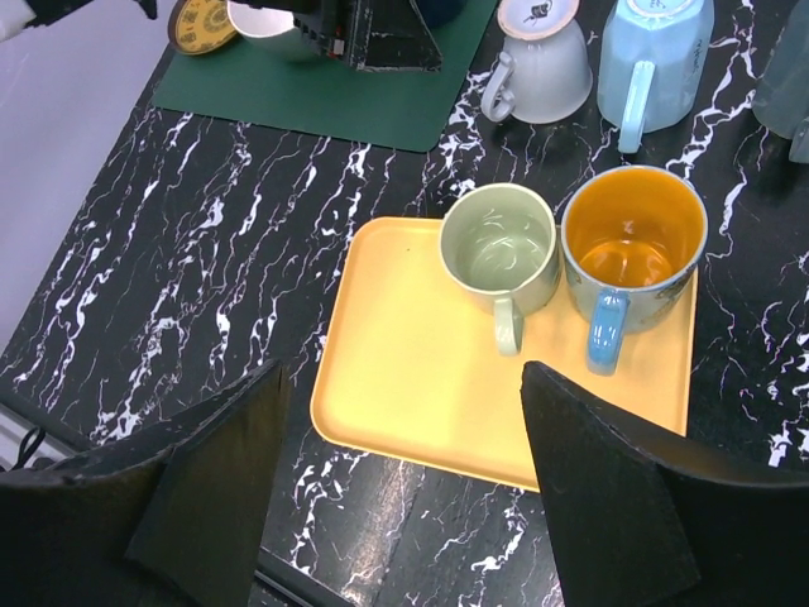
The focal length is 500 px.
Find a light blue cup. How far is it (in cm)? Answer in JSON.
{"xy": [655, 41], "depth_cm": 35.5}
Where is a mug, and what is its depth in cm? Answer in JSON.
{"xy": [498, 247], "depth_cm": 44.3}
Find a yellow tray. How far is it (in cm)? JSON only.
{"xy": [413, 386], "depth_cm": 43.9}
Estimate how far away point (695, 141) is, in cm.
42.4
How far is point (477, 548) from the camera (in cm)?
38.7
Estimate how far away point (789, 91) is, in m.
0.369
